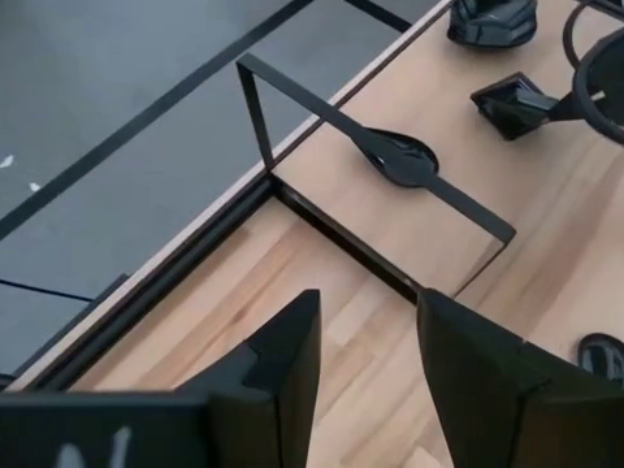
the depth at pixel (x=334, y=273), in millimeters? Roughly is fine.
396

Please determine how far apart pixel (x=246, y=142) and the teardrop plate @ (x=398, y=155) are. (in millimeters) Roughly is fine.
1334

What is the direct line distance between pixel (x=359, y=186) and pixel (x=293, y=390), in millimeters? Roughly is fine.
325

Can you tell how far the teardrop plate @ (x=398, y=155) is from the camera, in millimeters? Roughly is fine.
232

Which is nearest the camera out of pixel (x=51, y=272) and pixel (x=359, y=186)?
pixel (x=359, y=186)

